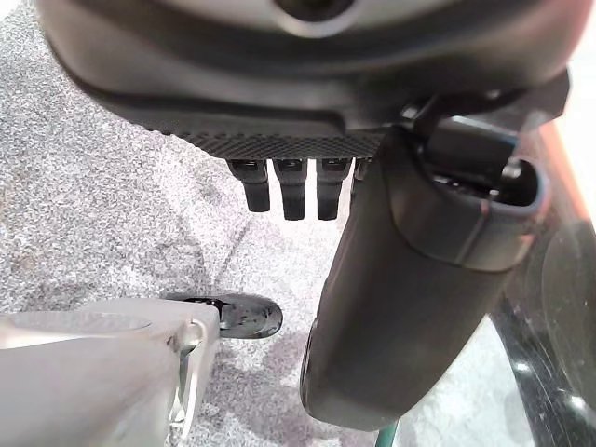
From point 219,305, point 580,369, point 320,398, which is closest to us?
point 320,398

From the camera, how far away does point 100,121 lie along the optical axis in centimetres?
45.3

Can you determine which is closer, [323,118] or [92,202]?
[323,118]

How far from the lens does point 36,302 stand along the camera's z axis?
0.379m

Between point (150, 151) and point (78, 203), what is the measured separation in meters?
0.130

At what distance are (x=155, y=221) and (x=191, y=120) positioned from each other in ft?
1.455

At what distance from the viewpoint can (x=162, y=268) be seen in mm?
434

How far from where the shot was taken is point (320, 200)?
0.177m

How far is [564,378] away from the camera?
0.204 m

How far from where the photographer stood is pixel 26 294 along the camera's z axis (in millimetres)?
377

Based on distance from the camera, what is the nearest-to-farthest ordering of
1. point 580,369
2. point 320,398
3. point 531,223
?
point 531,223 < point 320,398 < point 580,369

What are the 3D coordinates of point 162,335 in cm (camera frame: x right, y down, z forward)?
(-8.1, 5.6, 15.4)

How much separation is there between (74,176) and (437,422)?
729 mm

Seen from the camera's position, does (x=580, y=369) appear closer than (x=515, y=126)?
No

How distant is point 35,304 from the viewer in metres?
0.378

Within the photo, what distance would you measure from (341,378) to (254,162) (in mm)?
91

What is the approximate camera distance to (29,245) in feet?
1.279

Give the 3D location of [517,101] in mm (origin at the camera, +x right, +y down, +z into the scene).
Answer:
(38, -25, 53)

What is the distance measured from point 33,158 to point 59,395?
49.2cm

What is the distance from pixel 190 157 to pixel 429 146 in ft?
1.638

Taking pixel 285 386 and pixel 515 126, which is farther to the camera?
pixel 285 386

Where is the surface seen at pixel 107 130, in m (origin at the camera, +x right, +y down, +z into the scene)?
(-0.326, -0.164, 0.454)

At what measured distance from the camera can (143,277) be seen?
424 mm
